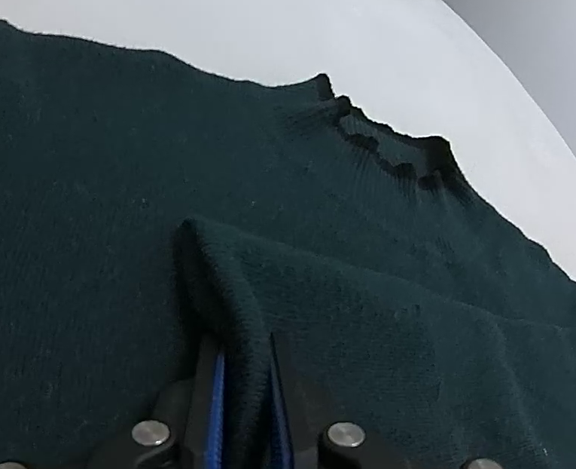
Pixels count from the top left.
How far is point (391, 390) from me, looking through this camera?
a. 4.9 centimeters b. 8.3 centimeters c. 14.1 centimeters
c

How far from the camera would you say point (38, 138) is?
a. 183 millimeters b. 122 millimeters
b

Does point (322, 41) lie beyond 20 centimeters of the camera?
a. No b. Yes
b

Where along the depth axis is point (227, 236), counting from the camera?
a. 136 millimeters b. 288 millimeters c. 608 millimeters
a

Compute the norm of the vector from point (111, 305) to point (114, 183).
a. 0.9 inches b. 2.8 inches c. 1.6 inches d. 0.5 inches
c

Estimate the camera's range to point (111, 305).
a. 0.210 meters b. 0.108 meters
b

